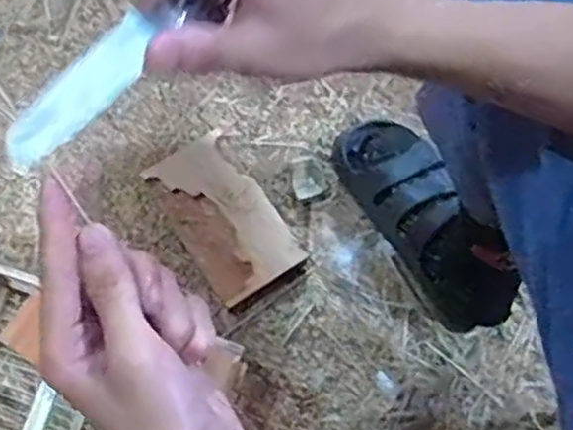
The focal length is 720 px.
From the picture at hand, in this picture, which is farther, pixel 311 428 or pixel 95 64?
pixel 311 428

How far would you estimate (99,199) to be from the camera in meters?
0.892

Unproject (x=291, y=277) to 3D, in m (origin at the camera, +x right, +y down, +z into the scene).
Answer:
(0.004, 0.075, 0.859)

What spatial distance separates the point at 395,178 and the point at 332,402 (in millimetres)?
266

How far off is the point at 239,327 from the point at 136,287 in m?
0.552

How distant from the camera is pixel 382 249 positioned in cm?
87.7

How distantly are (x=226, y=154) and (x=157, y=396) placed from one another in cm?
63.1

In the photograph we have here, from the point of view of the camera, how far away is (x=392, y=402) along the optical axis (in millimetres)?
828

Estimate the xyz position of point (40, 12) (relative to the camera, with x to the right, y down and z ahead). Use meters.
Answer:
(-0.329, -0.271, 0.939)

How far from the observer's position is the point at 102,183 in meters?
0.895

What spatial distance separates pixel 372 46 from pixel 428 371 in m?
0.555

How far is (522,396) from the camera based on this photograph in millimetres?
826

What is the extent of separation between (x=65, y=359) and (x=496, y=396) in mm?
632

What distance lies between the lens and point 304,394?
838 millimetres

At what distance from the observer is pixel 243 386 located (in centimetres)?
83.5

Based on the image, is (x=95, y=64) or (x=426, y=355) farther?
(x=426, y=355)

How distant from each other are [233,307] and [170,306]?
0.525m

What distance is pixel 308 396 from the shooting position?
0.837 metres

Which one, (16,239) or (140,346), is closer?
(140,346)

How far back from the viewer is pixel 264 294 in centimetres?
85.6

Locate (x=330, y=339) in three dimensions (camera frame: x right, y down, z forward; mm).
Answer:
(50, 145, 846)
